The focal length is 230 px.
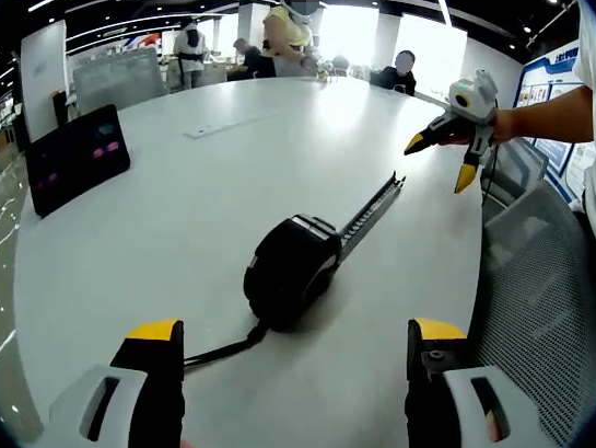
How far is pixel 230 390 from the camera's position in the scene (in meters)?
0.143

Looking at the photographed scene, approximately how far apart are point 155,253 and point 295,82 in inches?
49.56

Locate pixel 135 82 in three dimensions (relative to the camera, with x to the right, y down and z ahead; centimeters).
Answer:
(-78.9, -66.2, 74.5)

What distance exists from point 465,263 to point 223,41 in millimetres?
6876

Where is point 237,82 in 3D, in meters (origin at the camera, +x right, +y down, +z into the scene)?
(-0.329, -0.753, 1.049)

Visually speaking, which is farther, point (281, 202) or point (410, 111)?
point (410, 111)

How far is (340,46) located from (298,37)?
4475 millimetres

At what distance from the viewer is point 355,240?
27.2 cm

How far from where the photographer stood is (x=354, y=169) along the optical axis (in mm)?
421

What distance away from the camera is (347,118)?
674 mm

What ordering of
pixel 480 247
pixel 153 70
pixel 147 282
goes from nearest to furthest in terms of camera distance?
pixel 147 282 < pixel 480 247 < pixel 153 70

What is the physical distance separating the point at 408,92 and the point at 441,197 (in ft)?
5.078

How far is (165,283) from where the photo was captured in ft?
0.681

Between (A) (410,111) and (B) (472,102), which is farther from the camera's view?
(A) (410,111)

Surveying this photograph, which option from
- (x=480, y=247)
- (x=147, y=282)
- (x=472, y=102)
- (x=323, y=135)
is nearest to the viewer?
(x=147, y=282)

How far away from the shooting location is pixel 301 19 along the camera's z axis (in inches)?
44.66

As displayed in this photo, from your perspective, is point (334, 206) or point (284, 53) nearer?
point (334, 206)

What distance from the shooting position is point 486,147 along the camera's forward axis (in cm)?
26.7

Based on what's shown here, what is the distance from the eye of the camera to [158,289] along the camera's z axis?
0.200 m

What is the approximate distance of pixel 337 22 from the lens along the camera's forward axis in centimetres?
399.7

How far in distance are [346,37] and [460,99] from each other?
5.873 m

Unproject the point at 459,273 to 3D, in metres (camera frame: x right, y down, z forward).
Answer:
(0.217, 0.069, 0.252)

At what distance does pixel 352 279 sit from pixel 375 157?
0.336 meters
